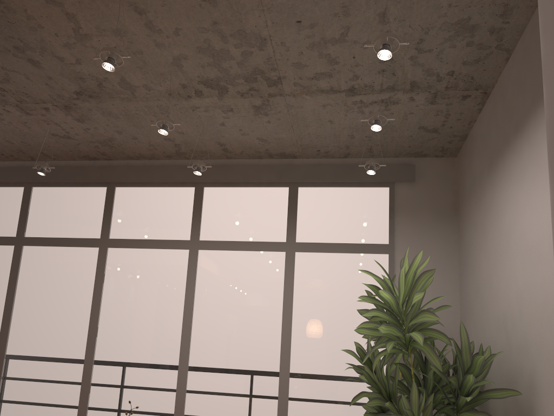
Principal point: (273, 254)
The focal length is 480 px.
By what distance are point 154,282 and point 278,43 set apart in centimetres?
280

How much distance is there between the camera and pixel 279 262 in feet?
15.8

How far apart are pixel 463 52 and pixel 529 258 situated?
1.43 m

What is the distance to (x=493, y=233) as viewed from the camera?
11.4ft

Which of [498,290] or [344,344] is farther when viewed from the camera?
[344,344]

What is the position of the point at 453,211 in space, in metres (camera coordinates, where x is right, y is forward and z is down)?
(1.76, 4.67, -0.42)

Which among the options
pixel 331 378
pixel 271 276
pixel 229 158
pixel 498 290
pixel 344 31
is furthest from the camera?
pixel 229 158

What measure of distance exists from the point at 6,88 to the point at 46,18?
3.84 feet

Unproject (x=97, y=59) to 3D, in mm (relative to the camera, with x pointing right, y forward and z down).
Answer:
(-1280, 3468, -1411)

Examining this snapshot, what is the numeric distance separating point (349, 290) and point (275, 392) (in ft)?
3.98

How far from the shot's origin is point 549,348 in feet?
8.00

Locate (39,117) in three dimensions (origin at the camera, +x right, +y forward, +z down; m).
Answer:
(-2.17, 4.43, -1.27)

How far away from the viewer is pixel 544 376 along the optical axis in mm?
2497

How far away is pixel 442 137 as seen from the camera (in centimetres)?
438

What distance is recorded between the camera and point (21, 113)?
4.37 m

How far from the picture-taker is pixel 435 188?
475 cm

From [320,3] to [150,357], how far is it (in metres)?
3.58

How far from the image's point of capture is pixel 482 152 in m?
3.80

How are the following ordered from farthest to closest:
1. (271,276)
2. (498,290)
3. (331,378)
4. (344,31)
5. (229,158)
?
(229,158) > (271,276) > (331,378) > (498,290) > (344,31)

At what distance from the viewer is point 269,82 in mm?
3628

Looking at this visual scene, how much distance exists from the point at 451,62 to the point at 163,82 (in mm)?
2122

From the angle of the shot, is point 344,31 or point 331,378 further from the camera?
point 331,378

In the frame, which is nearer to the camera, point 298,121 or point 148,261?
point 298,121
